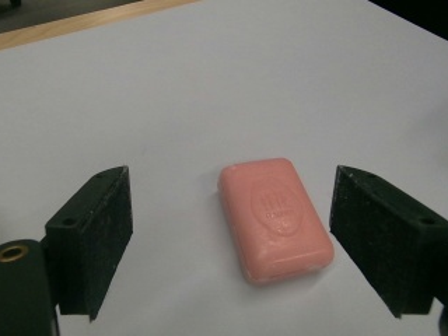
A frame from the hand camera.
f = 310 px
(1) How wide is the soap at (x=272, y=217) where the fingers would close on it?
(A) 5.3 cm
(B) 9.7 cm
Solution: A
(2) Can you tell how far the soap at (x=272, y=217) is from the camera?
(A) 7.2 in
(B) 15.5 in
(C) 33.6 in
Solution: A
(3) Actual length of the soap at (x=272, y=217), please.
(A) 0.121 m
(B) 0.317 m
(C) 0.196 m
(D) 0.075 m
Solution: D
